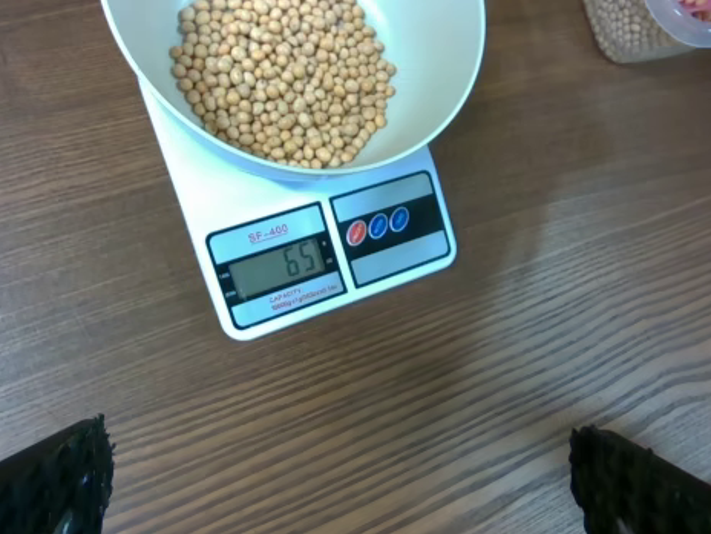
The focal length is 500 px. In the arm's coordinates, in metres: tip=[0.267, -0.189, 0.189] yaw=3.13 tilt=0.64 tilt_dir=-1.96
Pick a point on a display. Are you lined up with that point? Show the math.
Display: pixel (282, 266)
Where the gripper would land if lowered vertically: (259, 375)
Error right in the picture ≈ 0.009 m
Error up in the picture ≈ 0.062 m
Picture right, in the arm's axes = (cos(yaw), sin(yaw)) = (cos(3.13), sin(3.13)) = (-1.000, 0.012)
Picture up, in the arm's axes = (-sin(yaw), cos(yaw)) = (-0.012, -1.000)
Move = error right × picture right + error up × picture up = 0.009 × (-1.000, 0.012) + 0.062 × (-0.012, -1.000) = (-0.010, -0.062) m
Target = tip + move = (0.267, -0.189) + (-0.010, -0.062) = (0.257, -0.251) m
Distance to move = √((-0.010)² + (-0.062)²) = 0.063 m
Lined up (within 0.02 m)? 0.063 ≥ 0.02, so no
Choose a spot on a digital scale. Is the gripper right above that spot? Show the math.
Digital scale: pixel (307, 244)
Where the gripper would land if lowered vertically: (259, 375)
Error right in the picture ≈ 0.023 m
Error up in the picture ≈ 0.074 m
Picture right, in the arm's axes = (cos(yaw), sin(yaw)) = (cos(3.13), sin(3.13)) = (-1.000, 0.012)
Picture up, in the arm's axes = (-sin(yaw), cos(yaw)) = (-0.012, -1.000)
Move = error right × picture right + error up × picture up = 0.023 × (-1.000, 0.012) + 0.074 × (-0.012, -1.000) = (-0.024, -0.074) m
Target = tip + move = (0.267, -0.189) + (-0.024, -0.074) = (0.243, -0.263) m
Distance to move = √((-0.024)² + (-0.074)²) = 0.078 m
Lined up (within 0.02 m)? 0.078 ≥ 0.02, so no
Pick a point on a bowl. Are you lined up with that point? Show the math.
Bowl: pixel (429, 28)
Where the gripper would land if lowered vertically: (259, 375)
Error right in the picture ≈ 0.079 m
Error up in the picture ≈ 0.188 m
Picture right, in the arm's axes = (cos(yaw), sin(yaw)) = (cos(3.13), sin(3.13)) = (-1.000, 0.012)
Picture up, in the arm's axes = (-sin(yaw), cos(yaw)) = (-0.012, -1.000)
Move = error right × picture right + error up × picture up = 0.079 × (-1.000, 0.012) + 0.188 × (-0.012, -1.000) = (-0.081, -0.187) m
Target = tip + move = (0.267, -0.189) + (-0.081, -0.187) = (0.186, -0.376) m
Distance to move = √((-0.081)² + (-0.187)²) = 0.204 m
Lined up (within 0.02 m)? 0.204 ≥ 0.02, so no
